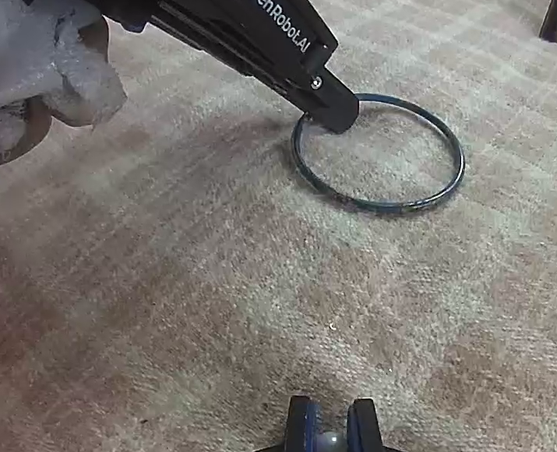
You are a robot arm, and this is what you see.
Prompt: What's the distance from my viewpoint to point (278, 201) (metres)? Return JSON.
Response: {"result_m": 0.174}

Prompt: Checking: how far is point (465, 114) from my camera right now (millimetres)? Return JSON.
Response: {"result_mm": 206}

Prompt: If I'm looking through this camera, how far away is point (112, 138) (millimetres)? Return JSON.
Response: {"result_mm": 208}

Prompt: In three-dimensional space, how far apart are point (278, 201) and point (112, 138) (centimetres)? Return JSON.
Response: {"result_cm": 8.8}

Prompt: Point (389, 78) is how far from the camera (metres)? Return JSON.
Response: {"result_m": 0.226}

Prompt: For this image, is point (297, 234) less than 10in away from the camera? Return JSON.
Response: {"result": true}

